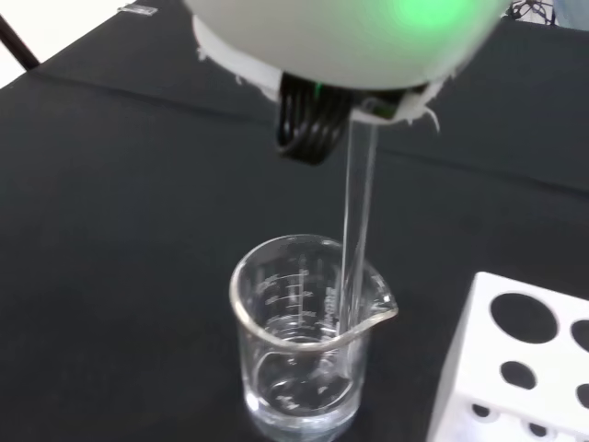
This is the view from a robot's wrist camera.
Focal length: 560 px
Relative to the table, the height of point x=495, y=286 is 8.4 centimeters.
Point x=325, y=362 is 8.1 centimeters above the table.
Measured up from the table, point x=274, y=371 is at 6.9 centimeters.
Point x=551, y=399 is 8.4 centimeters above the table.
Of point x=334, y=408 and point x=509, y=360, point x=334, y=408 is lower.
